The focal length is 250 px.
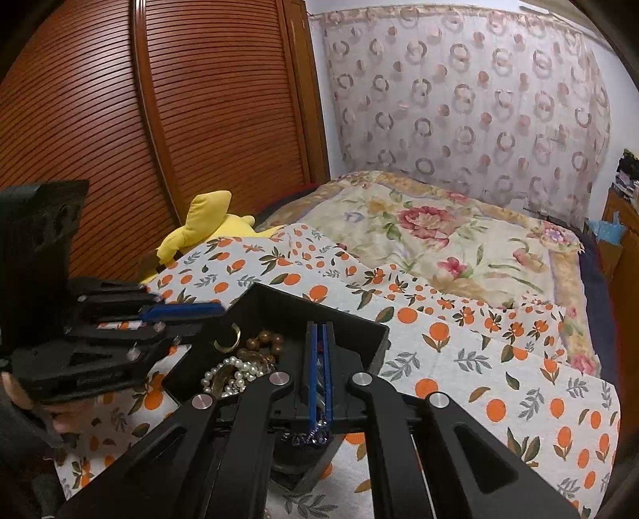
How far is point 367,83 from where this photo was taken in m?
1.51

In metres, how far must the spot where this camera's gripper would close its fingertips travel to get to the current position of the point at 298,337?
0.10

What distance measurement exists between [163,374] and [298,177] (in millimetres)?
1156

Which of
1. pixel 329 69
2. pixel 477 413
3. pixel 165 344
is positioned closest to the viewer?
pixel 165 344

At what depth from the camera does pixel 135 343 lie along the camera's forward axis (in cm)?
9.9

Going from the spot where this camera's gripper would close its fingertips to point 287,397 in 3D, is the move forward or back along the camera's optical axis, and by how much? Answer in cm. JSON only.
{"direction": "back", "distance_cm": 5.5}

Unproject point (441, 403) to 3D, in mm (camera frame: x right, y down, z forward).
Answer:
(39, 43, 63)

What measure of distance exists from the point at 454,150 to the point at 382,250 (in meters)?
1.33

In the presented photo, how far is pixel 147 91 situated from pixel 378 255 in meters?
0.94

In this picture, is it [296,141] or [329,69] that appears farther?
[329,69]

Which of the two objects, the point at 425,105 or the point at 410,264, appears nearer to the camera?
the point at 410,264

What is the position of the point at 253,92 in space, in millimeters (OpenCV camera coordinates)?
(-272, -742, 808)

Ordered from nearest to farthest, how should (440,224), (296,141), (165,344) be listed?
(165,344) → (440,224) → (296,141)

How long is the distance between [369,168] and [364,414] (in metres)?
2.19

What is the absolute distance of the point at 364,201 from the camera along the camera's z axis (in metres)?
1.05

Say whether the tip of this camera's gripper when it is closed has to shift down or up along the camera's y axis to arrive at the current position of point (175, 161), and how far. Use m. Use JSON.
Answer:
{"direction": "up", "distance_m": 0.402}

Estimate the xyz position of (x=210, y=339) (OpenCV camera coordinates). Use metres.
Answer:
(-0.070, 0.046, 0.145)

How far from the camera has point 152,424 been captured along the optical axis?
16.5 centimetres

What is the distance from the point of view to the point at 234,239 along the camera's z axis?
414 millimetres

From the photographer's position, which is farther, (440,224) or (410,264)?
(440,224)

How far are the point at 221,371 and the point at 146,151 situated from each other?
805mm

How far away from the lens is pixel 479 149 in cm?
133.5

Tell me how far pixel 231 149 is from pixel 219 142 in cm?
6.3

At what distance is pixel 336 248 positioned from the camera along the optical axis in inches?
26.75

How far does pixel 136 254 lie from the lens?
0.69 metres

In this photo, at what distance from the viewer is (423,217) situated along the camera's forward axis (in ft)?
3.10

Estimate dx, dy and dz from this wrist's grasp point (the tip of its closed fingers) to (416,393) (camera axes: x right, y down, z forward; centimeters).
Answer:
(8.0, 6.6, 4.4)
